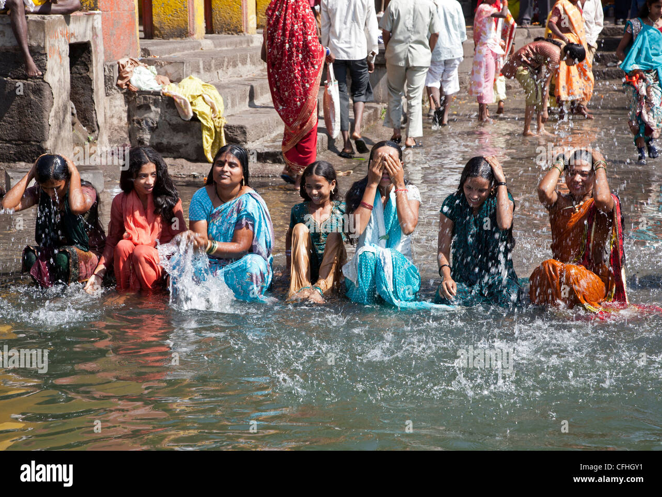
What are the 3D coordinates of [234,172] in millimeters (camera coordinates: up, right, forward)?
(482, -616, 4829)

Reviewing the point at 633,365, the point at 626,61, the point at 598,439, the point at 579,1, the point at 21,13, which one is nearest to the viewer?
the point at 598,439

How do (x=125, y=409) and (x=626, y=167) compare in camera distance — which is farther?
(x=626, y=167)

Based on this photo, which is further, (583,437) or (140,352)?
(140,352)

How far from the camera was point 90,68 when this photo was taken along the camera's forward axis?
7.99 meters

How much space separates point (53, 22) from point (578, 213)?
5335 millimetres

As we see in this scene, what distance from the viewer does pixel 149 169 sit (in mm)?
4962

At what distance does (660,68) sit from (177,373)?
23.2 feet

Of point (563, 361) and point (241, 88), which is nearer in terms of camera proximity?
point (563, 361)

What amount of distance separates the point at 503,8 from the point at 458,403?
354 inches

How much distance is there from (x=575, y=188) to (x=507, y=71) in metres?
5.44

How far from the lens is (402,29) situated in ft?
30.8

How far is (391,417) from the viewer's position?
3.41m

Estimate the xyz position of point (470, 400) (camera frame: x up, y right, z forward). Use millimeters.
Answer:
(-715, 657, 3560)

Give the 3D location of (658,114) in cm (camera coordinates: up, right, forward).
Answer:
(153, 373, 863)

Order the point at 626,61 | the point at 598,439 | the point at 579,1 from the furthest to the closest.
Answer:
the point at 579,1, the point at 626,61, the point at 598,439

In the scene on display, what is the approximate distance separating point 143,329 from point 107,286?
0.84 m

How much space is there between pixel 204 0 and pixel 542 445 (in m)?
10.4

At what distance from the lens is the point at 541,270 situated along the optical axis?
15.1 ft

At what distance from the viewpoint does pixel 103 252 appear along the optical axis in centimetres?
510

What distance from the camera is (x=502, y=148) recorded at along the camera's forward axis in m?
9.76

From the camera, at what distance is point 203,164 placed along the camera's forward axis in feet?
28.0

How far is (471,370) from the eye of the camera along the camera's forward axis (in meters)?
3.86
